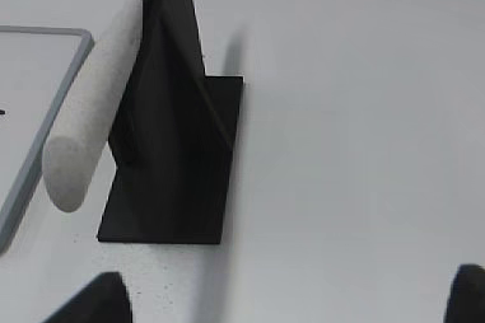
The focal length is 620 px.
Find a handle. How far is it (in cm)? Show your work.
Pixel: (82, 129)
Endpoints: (69, 91), (116, 109)
Size in the image = sqrt((116 - 69)^2 + (109 - 91)^2) = 50 px
Actual size: about 2.1 cm
Depth = focal length * actual size / size in the image = 620 * 2.1 / 50 = 26.0 cm
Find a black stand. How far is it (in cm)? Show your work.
Pixel: (172, 136)
Endpoints: (157, 243), (192, 2)
Size in the image = sqrt((192 - 157)^2 + (243 - 2)^2) = 244 px
Actual size: about 16.9 cm
Depth = focal length * actual size / size in the image = 620 * 16.9 / 244 = 42.9 cm
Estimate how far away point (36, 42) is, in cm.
52.1
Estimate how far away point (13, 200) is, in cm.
41.8
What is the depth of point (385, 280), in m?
0.39
